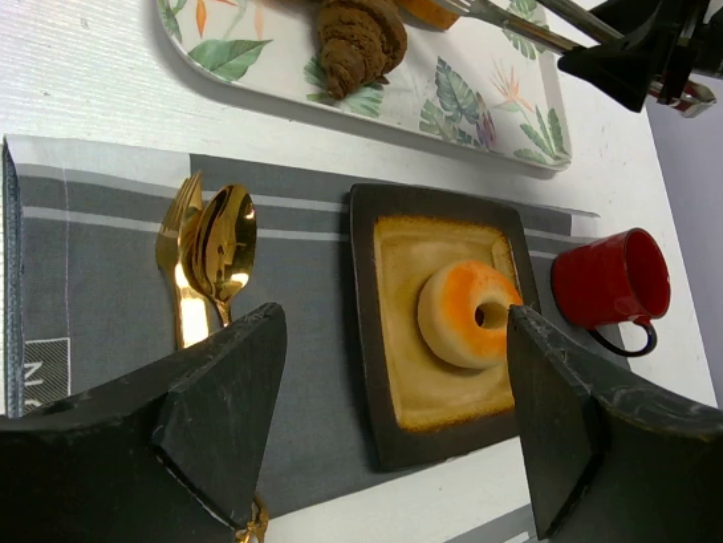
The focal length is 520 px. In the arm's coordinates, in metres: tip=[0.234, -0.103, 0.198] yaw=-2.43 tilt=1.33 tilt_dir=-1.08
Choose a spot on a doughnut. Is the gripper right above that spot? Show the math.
Doughnut: pixel (466, 299)
Going straight down, the gripper lands at: (177, 378)
Error right in the image: about 0.181 m
Error up in the image: about 0.070 m
Image right, in the arm's axes = (cos(yaw), sin(yaw)) = (cos(-2.43), sin(-2.43)) = (-0.757, -0.653)
Image up, in the arm's axes = (-sin(yaw), cos(yaw)) = (0.653, -0.757)
Move = error right * image right + error up * image up = 0.181 * (-0.757, -0.653) + 0.070 * (0.653, -0.757) = (-0.091, -0.171) m
Target = tip + move = (0.234, -0.103) + (-0.091, -0.171) = (0.143, -0.274) m
Length of the move = sqrt((-0.091)^2 + (-0.171)^2) = 0.194 m
Lined up (within 0.02 m)? 0.194 >= 0.02, so no
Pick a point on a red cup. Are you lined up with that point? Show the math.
Red cup: pixel (610, 279)
Going straight down, the gripper lands at: (177, 378)
Error right in the image: about 0.349 m
Error up in the image: about 0.117 m
Image right, in the arm's axes = (cos(yaw), sin(yaw)) = (cos(-2.43), sin(-2.43)) = (-0.757, -0.653)
Image up, in the arm's axes = (-sin(yaw), cos(yaw)) = (0.653, -0.757)
Move = error right * image right + error up * image up = 0.349 * (-0.757, -0.653) + 0.117 * (0.653, -0.757) = (-0.188, -0.316) m
Target = tip + move = (0.234, -0.103) + (-0.188, -0.316) = (0.046, -0.419) m
Length of the move = sqrt((-0.188)^2 + (-0.316)^2) = 0.368 m
Lined up (within 0.02 m)? 0.368 >= 0.02, so no
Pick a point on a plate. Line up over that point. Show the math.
Plate: pixel (415, 432)
Going straight down, the gripper lands at: (177, 378)
Error right in the image: about 0.156 m
Error up in the image: about -0.022 m
Image right, in the arm's axes = (cos(yaw), sin(yaw)) = (cos(-2.43), sin(-2.43)) = (-0.757, -0.653)
Image up, in the arm's axes = (-sin(yaw), cos(yaw)) = (0.653, -0.757)
Move = error right * image right + error up * image up = 0.156 * (-0.757, -0.653) + (-0.022) * (0.653, -0.757) = (-0.132, -0.085) m
Target = tip + move = (0.234, -0.103) + (-0.132, -0.085) = (0.102, -0.188) m
Length of the move = sqrt((-0.132)^2 + (-0.085)^2) = 0.157 m
Already lined up (within 0.02 m)? 0.157 >= 0.02, so no
